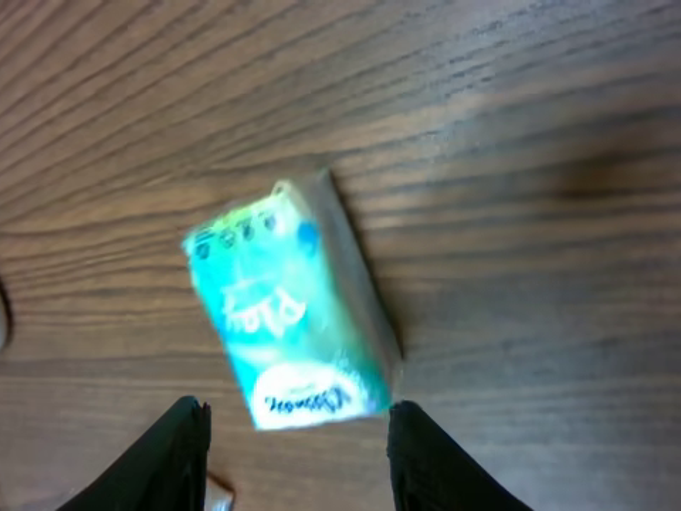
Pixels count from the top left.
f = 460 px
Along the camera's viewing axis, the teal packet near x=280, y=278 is 0.126 m out.
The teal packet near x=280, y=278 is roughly 0.048 m across.
